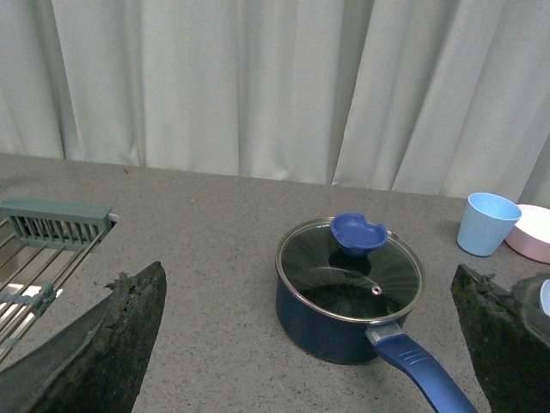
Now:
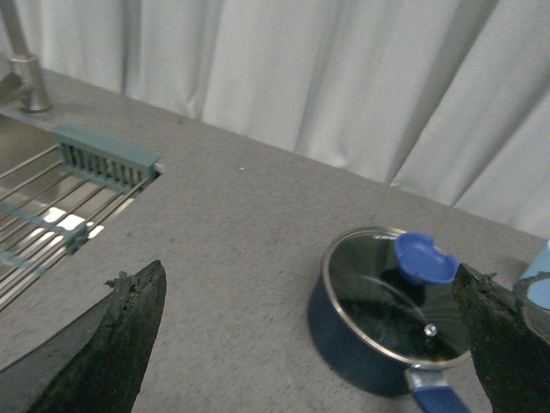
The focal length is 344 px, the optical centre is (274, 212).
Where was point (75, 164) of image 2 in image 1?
[29, 234]
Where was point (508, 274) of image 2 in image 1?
[448, 236]
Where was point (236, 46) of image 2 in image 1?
[162, 92]
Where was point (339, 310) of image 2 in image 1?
[296, 295]
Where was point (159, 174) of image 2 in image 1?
[114, 222]
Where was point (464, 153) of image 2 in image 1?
[385, 142]
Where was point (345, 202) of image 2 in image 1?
[293, 208]
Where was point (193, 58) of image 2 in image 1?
[125, 111]
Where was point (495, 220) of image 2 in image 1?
[429, 194]
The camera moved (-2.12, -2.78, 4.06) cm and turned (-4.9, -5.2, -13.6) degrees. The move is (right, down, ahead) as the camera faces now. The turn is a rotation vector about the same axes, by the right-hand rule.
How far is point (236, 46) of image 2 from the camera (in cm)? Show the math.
Same point in image 1: (162, 92)
Lens distortion: small
Without the rotation = (162, 92) rotated by (4.9, 5.2, 13.6) degrees = (227, 41)
Parallax in x = 227 − 236 = -9 px, too small to triangulate
Estimated depth ≈ 59.1 cm
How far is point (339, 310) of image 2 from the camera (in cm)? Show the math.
Same point in image 1: (296, 295)
Lens distortion: small
Without the rotation = (296, 295) rotated by (4.9, 5.2, 13.6) degrees = (310, 272)
Parallax in y = 272 − 310 = -38 px
Pixels from centre = 272 − 212 = 60 px
Depth = (focal length × move down − pixels from centre × move ahead) ÷ parallax = (344 × (-2.78) − 60 × 4.06) ÷ (-38) = (-956.32 − 243.6) ÷ (-38) = -1199.92 ÷ (-38) = 31.6 cm
